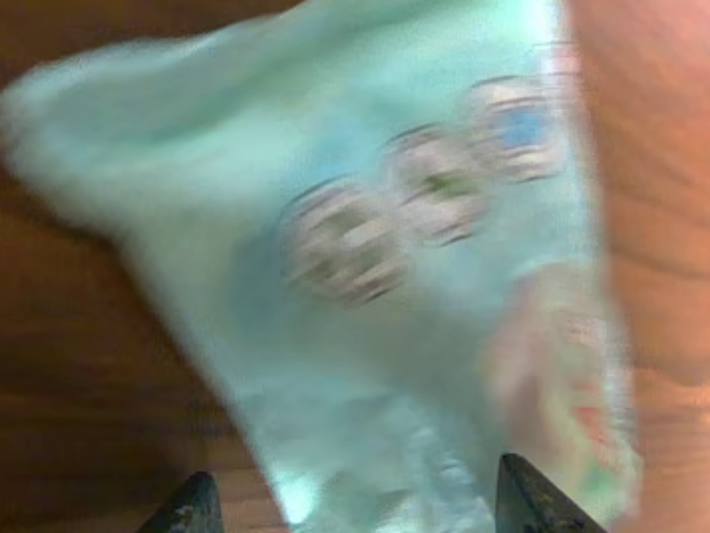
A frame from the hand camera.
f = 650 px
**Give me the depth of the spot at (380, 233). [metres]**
0.110m

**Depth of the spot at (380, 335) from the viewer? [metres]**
0.113m

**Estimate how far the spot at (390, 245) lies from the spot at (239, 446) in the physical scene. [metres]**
0.042m

